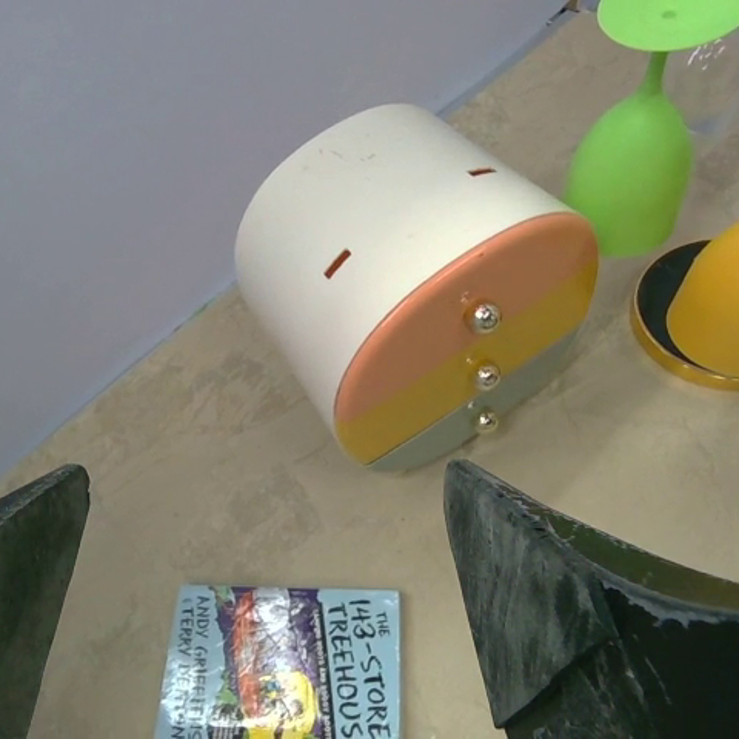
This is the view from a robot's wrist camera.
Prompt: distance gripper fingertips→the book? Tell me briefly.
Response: 15.8 inches from the fingertips.

